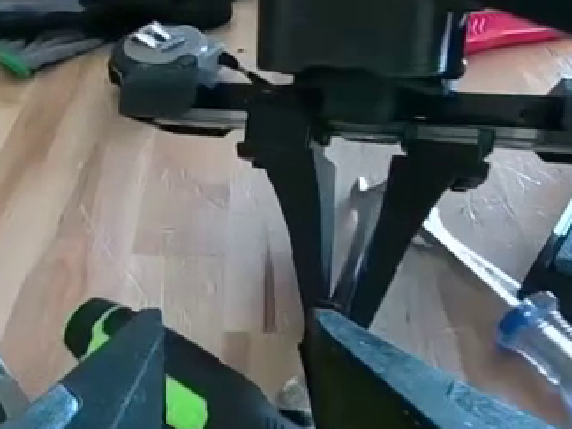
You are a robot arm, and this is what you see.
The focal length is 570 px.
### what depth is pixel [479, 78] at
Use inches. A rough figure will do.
15in

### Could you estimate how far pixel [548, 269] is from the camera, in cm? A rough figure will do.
24cm

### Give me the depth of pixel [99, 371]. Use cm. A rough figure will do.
7cm

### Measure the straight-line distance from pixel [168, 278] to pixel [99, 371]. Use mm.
170mm

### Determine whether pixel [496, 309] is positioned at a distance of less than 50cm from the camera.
Yes

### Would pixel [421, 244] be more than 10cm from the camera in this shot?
Yes

